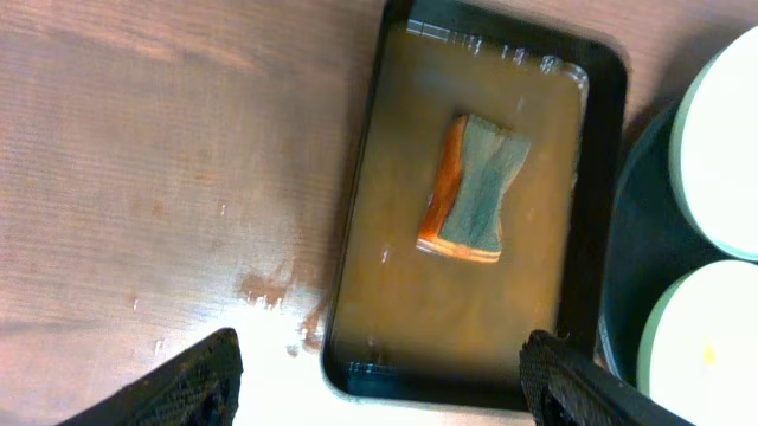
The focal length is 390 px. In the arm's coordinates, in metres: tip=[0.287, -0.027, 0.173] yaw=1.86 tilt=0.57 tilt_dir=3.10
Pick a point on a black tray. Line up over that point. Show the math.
Black tray: at (400, 385)
Spot straight below the gripper: (327, 281)
Offset right in the image ≈ 0.052 m
Offset up in the image ≈ -0.073 m
Image right, in the arm's axes = (cos(yaw), sin(yaw)) = (cos(1.86), sin(1.86)) = (-0.285, 0.958)
Image up, in the arm's axes = (-sin(yaw), cos(yaw)) = (-0.958, -0.285)
Move = offset right · image right + offset up · image up = 0.052 · (-0.285, 0.958) + (-0.073) · (-0.958, -0.285) = (0.055, 0.071) m
Goal = tip + move = (0.287, -0.027) + (0.055, 0.071) = (0.342, 0.044) m
Distance to move = √(0.055² + 0.071²) = 0.090 m
Lined up already (within 0.02 m)? 0.090 ≥ 0.02, so no
